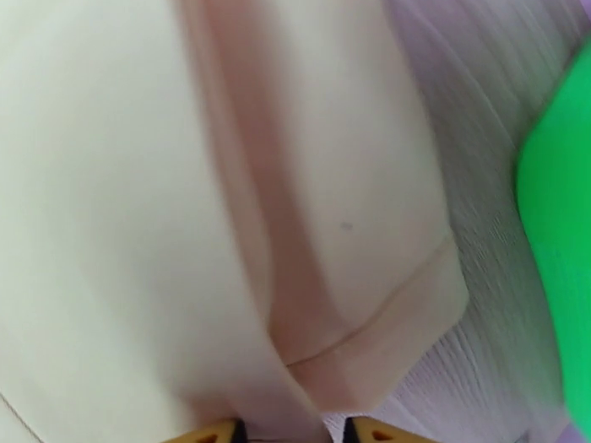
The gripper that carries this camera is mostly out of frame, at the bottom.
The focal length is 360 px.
the green basket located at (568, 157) ahead of fingertips along the tool axis (mm):
47
the tan cloth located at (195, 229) alignment move from the gripper axis (mm):
left by 29; up by 48
the green basket in-plane TCP correction (mm):
right by 103; up by 74
